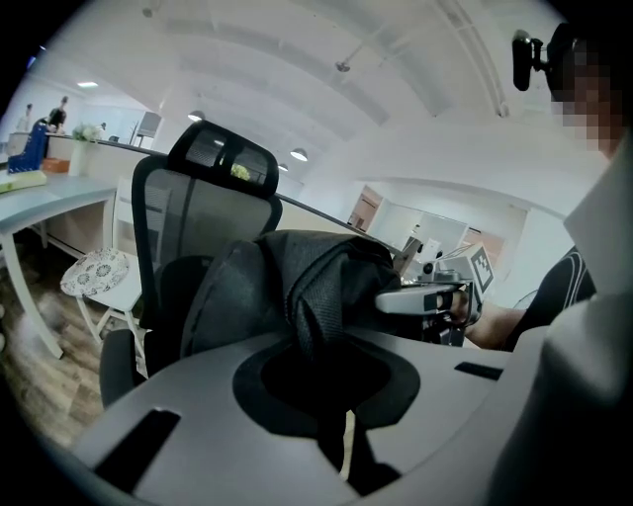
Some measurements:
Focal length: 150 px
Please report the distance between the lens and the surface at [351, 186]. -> 3890 mm or so.
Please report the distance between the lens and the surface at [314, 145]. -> 4226 mm or so.
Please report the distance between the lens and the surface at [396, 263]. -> 1874 mm or so.
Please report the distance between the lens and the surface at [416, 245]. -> 1854 mm or so.
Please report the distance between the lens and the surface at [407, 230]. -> 3756 mm or so.
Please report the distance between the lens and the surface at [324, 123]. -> 3227 mm or so.
